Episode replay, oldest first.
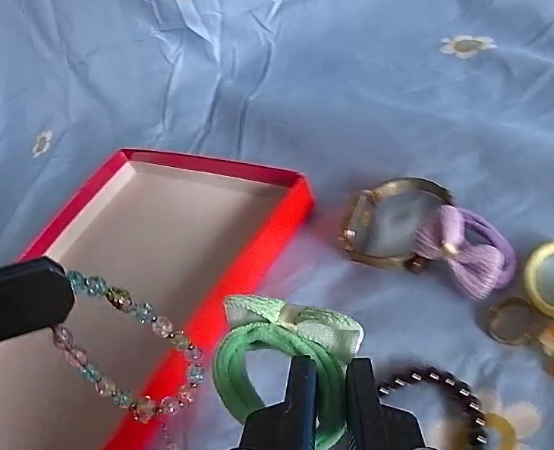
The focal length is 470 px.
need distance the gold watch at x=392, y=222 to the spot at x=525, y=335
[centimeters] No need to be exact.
My estimate is 10 cm.

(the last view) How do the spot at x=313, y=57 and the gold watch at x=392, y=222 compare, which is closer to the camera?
It's the gold watch at x=392, y=222.

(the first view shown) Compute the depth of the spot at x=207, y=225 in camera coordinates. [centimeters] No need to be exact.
About 33 cm.

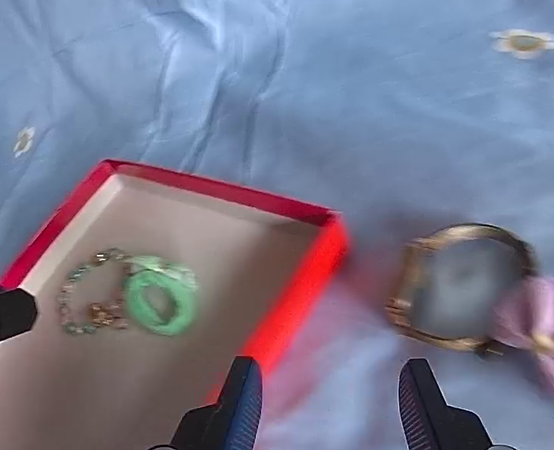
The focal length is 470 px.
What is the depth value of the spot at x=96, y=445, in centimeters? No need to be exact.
The depth is 21 cm.

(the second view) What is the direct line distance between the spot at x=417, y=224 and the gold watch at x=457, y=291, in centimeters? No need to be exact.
4 cm

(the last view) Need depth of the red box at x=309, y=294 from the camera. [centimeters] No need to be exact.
Around 21 cm.

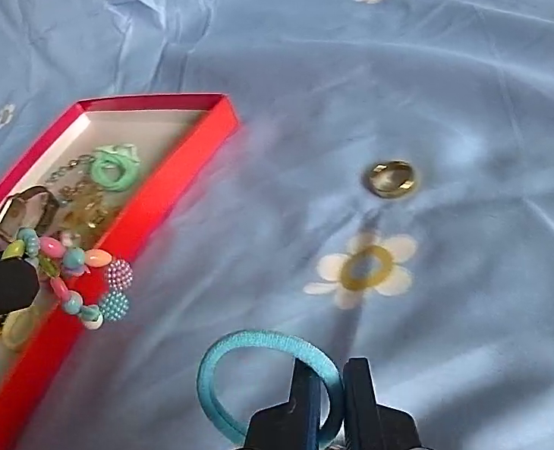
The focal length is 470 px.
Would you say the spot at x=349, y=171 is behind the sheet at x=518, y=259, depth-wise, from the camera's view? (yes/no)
yes

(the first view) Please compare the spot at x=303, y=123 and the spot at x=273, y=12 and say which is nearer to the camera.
The spot at x=303, y=123, it seems.

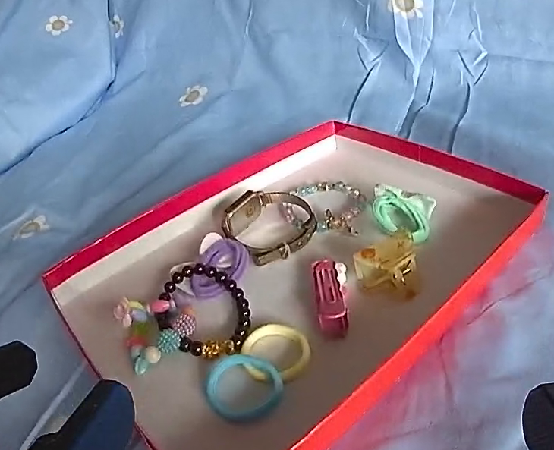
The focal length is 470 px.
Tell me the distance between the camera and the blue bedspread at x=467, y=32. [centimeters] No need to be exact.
That's 49 cm.

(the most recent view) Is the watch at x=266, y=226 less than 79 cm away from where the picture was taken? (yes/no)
yes

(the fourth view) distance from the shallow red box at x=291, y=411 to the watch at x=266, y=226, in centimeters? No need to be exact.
Just about 16 cm.

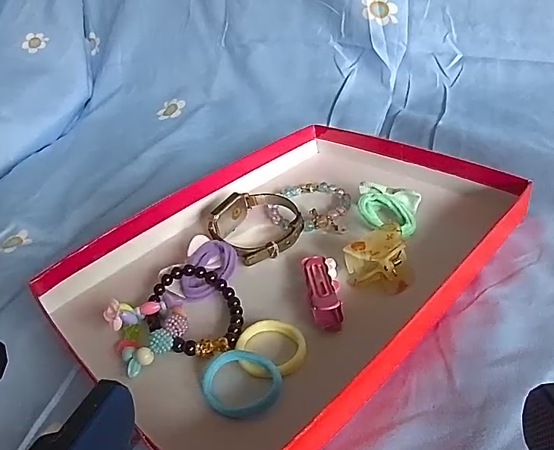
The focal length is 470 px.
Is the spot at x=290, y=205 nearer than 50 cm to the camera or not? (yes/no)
yes

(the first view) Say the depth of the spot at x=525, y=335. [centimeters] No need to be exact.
That's 18 cm.

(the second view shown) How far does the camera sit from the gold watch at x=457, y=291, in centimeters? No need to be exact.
The gold watch at x=457, y=291 sits about 19 cm away.

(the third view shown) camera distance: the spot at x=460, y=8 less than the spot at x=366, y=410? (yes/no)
no

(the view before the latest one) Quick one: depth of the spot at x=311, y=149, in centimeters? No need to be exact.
It's roughly 42 cm from the lens.

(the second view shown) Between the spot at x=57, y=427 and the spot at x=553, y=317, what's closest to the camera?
I'd say the spot at x=553, y=317.

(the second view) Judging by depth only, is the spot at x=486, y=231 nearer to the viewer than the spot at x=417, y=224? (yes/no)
yes

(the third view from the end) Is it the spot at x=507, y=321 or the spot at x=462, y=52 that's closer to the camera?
The spot at x=507, y=321, I think.

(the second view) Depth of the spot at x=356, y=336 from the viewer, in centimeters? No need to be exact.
20 cm or so.

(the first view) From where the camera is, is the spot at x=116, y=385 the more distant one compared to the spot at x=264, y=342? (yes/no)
yes

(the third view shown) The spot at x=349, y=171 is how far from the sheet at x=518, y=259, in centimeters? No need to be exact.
That's roughly 11 cm.

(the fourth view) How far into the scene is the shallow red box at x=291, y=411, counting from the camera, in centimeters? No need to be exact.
The shallow red box at x=291, y=411 sits about 21 cm away.

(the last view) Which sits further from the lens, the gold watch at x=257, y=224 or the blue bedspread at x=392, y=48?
The blue bedspread.

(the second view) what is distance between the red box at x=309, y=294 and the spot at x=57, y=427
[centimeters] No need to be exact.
Roughly 16 cm.

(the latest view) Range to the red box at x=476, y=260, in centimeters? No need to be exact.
Close to 24 cm.

